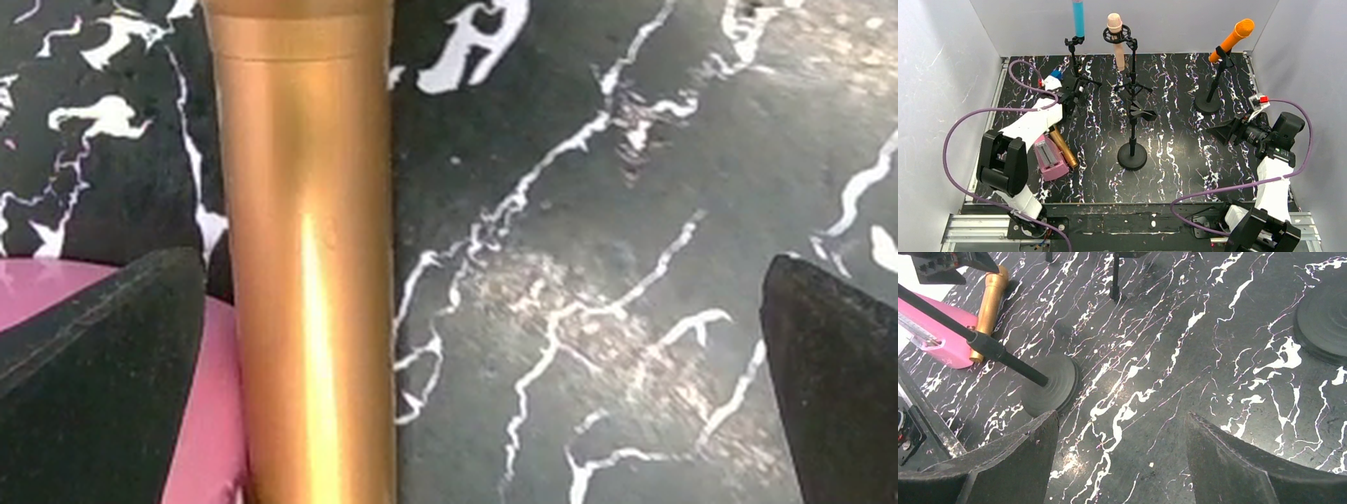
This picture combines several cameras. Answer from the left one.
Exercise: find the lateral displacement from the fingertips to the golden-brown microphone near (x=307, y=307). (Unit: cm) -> 3.6 centimetres to the left.
